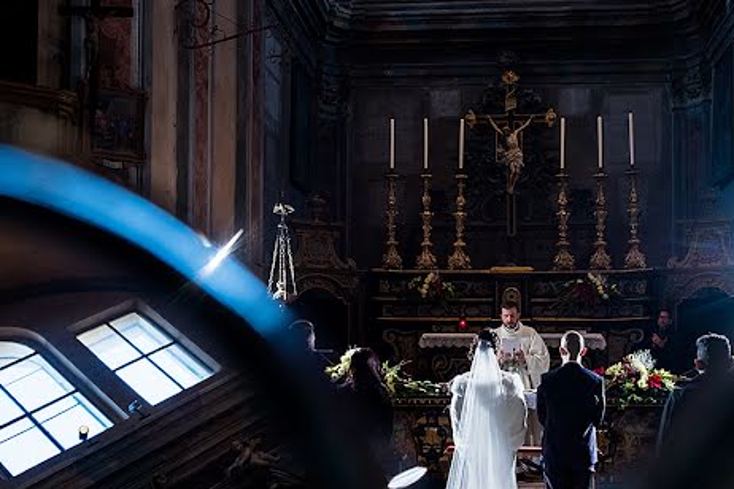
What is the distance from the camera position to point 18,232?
0.73 m

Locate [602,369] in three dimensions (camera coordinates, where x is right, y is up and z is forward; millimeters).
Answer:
(3261, -1716, 12281)

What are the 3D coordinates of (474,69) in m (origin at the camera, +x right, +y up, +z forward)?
(1.87, 3.01, 16.02)

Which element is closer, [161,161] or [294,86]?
[161,161]

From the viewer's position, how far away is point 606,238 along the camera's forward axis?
48.6ft

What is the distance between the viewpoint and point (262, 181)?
1219cm

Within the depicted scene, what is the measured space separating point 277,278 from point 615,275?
487 centimetres

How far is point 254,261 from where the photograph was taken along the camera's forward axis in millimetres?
11275

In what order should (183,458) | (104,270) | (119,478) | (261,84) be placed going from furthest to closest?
1. (261,84)
2. (119,478)
3. (183,458)
4. (104,270)

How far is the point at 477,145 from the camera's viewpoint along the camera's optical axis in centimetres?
1551

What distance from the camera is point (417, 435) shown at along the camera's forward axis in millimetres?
8398

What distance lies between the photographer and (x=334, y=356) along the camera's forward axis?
41.8 ft

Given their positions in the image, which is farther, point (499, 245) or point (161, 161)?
point (499, 245)

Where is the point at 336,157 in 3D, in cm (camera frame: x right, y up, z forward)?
(-49, 144, 1579)

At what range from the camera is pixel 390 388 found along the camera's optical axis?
8.36m

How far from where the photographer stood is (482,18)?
15.9m

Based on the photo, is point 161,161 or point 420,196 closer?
point 161,161

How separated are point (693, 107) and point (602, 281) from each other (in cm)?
430

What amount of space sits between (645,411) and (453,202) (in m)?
7.99

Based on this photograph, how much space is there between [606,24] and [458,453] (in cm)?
1122

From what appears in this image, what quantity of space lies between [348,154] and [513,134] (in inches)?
117

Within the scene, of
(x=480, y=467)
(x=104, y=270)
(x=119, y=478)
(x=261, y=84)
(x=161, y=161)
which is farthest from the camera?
(x=261, y=84)

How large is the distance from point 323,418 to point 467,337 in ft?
37.4
